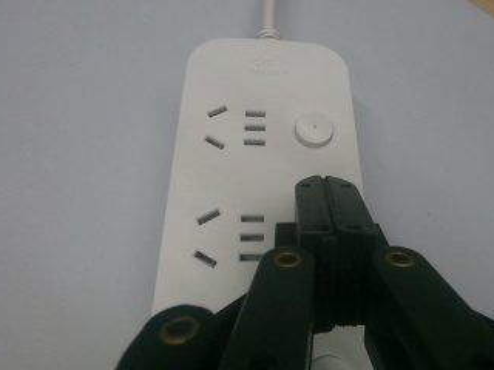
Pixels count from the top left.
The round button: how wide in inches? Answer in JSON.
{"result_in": 0.6}
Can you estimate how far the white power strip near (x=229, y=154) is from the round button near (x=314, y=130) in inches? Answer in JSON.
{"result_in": 1.3}
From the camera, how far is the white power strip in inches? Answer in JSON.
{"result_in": 4.7}
